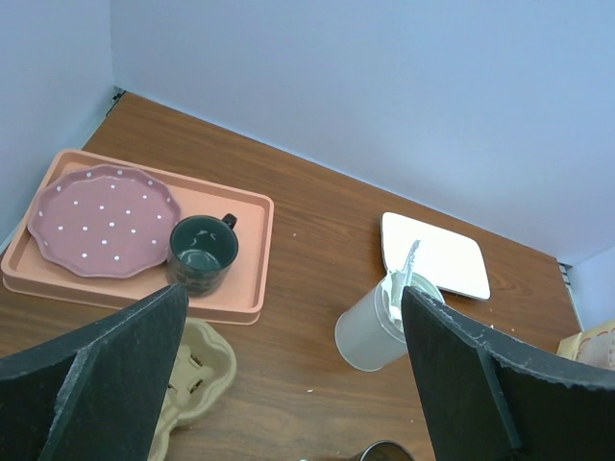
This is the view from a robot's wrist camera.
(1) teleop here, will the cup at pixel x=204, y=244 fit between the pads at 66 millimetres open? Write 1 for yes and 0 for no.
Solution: 0
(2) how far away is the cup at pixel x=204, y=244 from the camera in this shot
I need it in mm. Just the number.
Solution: 536
